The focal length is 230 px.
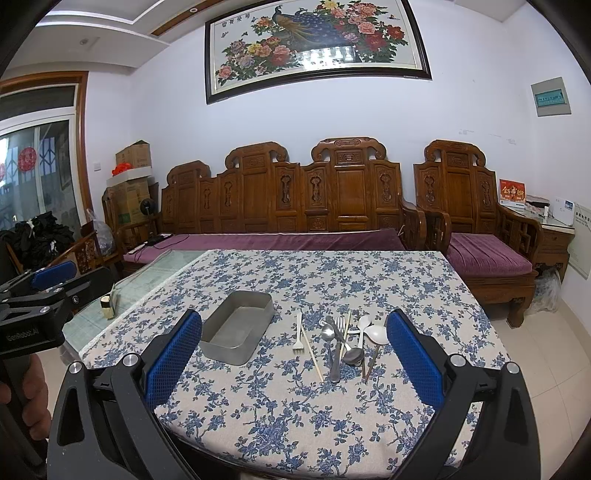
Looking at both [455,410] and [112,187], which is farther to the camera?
[112,187]

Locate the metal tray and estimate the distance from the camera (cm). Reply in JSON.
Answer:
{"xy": [236, 332], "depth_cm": 51.7}

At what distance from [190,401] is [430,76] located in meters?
2.06

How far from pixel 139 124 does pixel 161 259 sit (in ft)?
6.36

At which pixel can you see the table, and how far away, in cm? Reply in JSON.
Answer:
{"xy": [369, 288], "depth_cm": 64.2}

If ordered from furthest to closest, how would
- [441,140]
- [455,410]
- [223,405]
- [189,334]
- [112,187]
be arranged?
[112,187] → [441,140] → [223,405] → [189,334] → [455,410]

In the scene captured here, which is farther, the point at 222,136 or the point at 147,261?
the point at 222,136

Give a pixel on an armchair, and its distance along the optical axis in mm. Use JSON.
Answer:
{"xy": [476, 221], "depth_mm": 1216}

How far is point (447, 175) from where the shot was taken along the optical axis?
125.3 centimetres

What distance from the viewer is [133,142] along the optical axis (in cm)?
192.1

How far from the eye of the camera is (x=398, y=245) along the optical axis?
1172 mm

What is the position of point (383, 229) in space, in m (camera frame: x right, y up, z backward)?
(0.586, 0.130, -1.416)

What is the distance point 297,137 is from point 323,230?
2.305 feet

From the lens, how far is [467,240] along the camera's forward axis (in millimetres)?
1094

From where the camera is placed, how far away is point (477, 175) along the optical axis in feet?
3.83

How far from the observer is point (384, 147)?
1.35 metres

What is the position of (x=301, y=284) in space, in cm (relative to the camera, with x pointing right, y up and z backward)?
(2.2, -10.9, -71.0)

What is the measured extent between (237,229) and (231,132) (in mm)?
802

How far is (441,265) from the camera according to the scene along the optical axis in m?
0.70

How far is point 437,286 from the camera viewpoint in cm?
59.0
